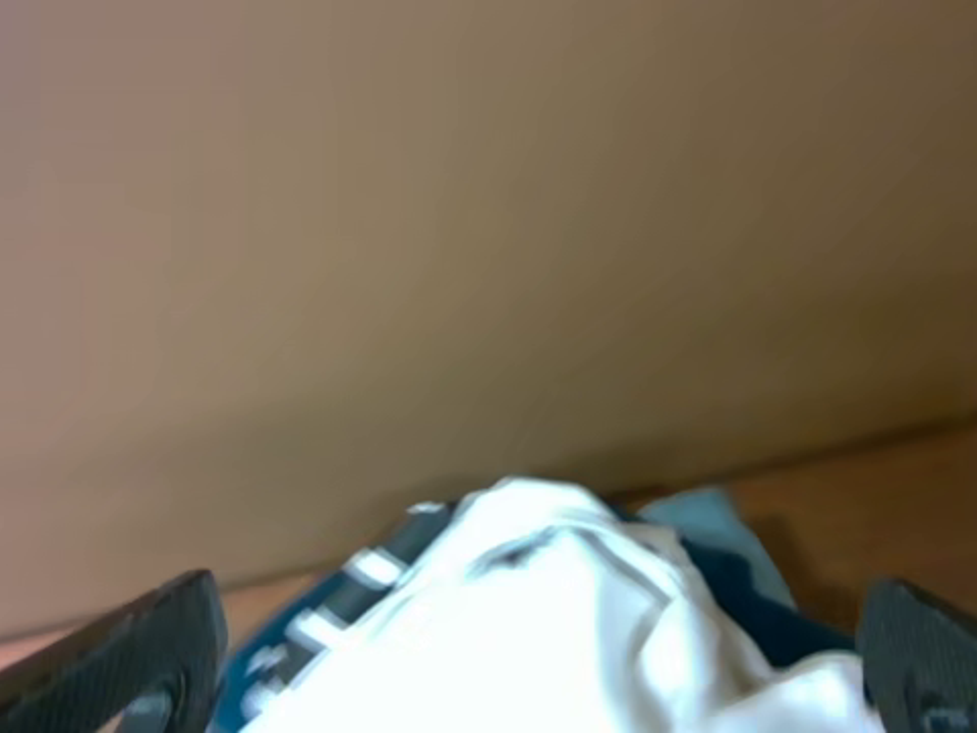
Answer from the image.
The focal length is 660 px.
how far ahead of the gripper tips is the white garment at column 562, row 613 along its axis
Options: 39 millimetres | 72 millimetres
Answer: 72 millimetres
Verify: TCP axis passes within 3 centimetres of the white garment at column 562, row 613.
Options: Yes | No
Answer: No
